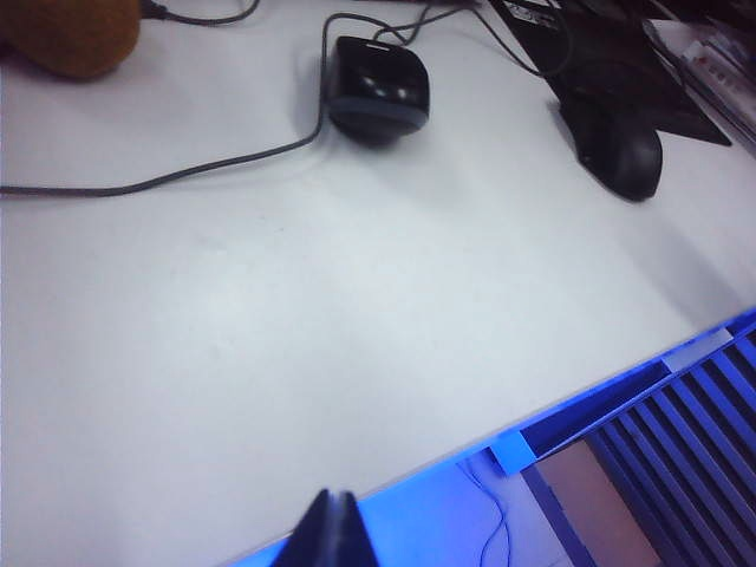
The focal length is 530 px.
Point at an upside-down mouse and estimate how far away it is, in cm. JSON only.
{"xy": [376, 84], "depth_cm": 27.1}
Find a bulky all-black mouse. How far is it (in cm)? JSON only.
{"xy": [626, 150], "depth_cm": 39.2}
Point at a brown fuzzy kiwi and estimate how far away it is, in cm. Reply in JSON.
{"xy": [70, 34], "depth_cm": 22.3}
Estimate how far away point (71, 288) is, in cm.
18.9
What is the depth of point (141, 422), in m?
0.172
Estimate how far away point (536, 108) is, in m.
0.437
